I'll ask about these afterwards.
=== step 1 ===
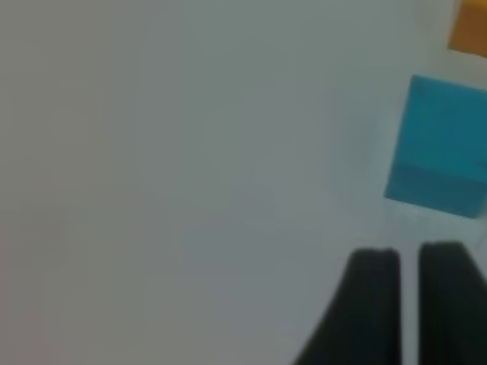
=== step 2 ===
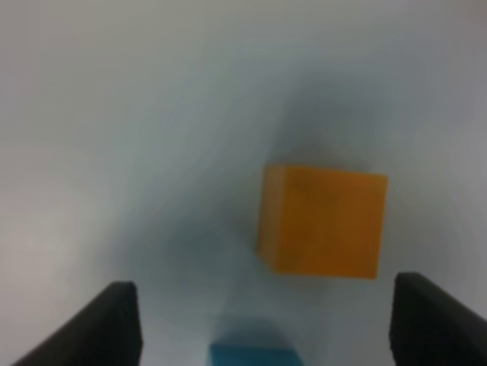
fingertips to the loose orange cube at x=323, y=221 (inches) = 1.9
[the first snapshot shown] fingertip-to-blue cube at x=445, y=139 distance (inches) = 9.1
